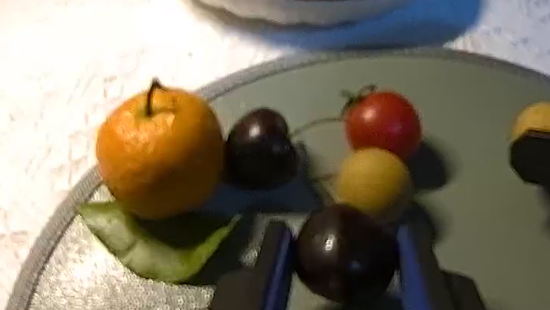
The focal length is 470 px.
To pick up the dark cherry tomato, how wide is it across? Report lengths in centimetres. Approximately 2.7 centimeters.
